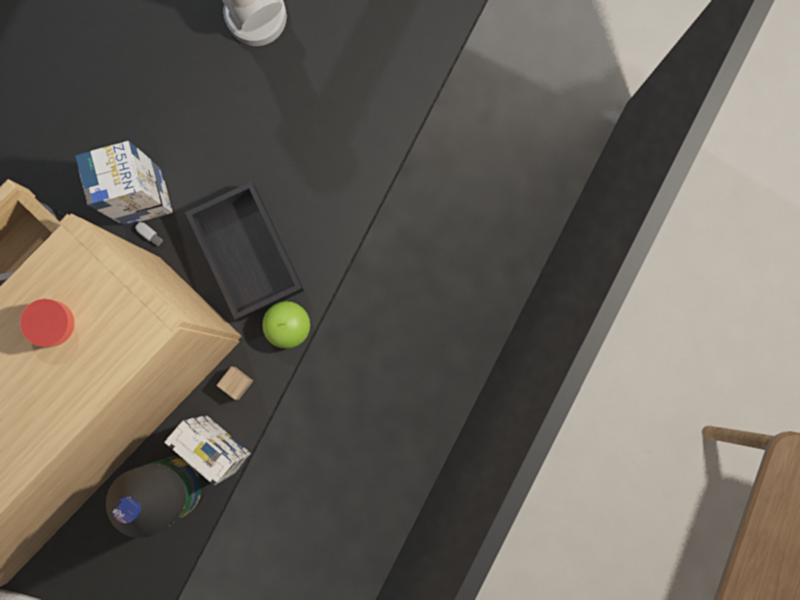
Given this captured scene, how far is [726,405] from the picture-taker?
2325 mm

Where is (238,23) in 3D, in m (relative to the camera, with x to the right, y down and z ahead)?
(-0.232, -0.397, 1.613)

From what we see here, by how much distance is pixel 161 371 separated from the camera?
4.403 feet

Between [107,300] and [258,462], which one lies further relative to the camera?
[258,462]

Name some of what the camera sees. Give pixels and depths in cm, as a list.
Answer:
- cube (235, 383): 164.5 cm
- cylinder (47, 322): 120.4 cm

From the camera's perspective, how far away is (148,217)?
1.68m

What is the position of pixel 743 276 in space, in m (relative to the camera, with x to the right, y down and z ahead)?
(0.717, -0.049, 2.344)

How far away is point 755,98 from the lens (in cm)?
237.0

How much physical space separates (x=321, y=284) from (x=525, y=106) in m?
0.87

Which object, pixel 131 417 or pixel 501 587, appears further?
pixel 501 587

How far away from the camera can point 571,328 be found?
1393 millimetres

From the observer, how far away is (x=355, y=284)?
234.3 centimetres

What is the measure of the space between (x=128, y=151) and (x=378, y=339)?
0.94m

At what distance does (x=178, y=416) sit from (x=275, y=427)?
656 mm

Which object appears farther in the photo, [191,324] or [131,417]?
[131,417]

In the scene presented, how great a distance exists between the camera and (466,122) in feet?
7.76

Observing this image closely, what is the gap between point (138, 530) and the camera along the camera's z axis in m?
1.41

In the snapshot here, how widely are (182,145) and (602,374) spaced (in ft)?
3.45
